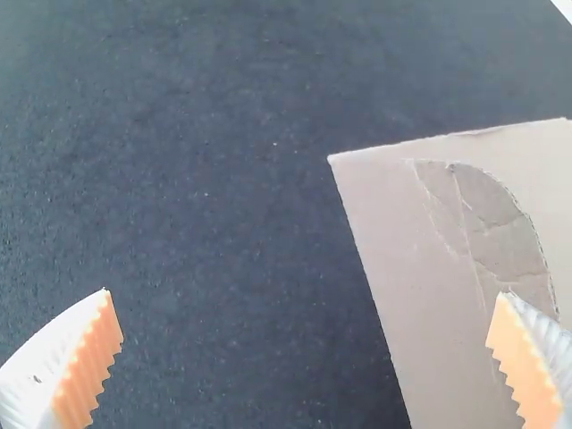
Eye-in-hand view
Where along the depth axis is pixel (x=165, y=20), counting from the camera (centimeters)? approx. 36.4 centimeters
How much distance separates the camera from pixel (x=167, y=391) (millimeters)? approx. 237 millimeters
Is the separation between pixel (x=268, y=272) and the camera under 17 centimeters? no
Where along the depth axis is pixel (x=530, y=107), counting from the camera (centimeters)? approx. 42.9 centimeters
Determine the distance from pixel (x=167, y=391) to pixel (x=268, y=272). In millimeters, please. approx. 92 millimeters
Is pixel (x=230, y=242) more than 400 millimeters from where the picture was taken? no
